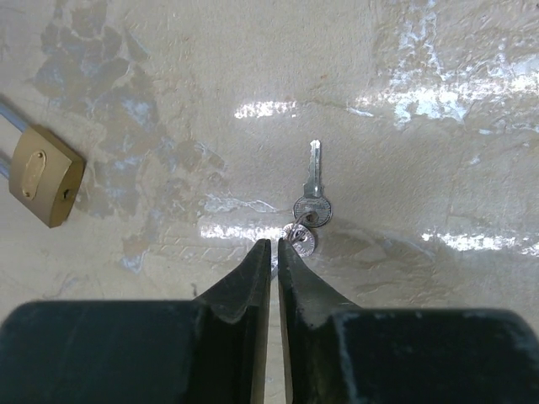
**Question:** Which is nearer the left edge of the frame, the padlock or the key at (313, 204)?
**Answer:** the padlock

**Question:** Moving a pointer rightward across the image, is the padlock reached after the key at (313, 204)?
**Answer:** no

